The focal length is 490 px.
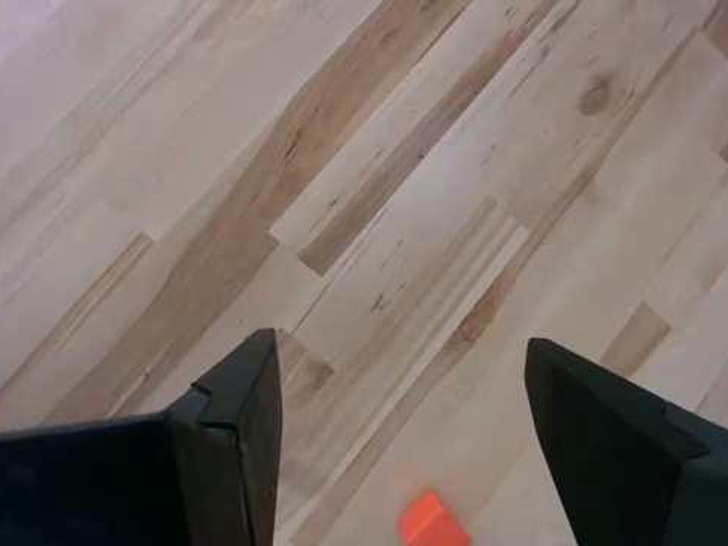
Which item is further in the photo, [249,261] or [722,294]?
[722,294]

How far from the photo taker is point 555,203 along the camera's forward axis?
327 millimetres

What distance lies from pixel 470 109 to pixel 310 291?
0.16m

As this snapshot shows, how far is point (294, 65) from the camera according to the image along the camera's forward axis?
12.30 inches

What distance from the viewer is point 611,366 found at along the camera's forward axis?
12.81 inches

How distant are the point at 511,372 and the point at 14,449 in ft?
1.01

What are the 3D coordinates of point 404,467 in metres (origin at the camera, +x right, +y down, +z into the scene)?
(0.026, 0.123, 0.308)

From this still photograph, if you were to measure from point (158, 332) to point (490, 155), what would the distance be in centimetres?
23.6

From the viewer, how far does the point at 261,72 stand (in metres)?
0.31

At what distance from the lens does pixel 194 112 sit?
304 mm

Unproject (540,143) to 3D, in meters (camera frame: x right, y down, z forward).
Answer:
(0.121, -0.088, 0.328)

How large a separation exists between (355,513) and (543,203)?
23.5 cm

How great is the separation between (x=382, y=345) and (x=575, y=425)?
0.23 metres

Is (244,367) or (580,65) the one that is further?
(580,65)

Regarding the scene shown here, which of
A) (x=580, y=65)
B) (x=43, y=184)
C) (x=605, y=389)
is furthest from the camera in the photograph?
(x=580, y=65)

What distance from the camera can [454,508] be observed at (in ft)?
1.02

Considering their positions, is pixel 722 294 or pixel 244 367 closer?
pixel 244 367

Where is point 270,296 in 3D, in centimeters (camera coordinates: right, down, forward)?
(-5.6, 1.4, 30.5)

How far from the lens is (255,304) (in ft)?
0.99

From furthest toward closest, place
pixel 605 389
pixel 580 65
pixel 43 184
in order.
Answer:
pixel 580 65, pixel 43 184, pixel 605 389

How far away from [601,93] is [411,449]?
27.6 cm

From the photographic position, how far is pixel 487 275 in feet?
1.05

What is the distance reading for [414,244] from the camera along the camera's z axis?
0.32 metres
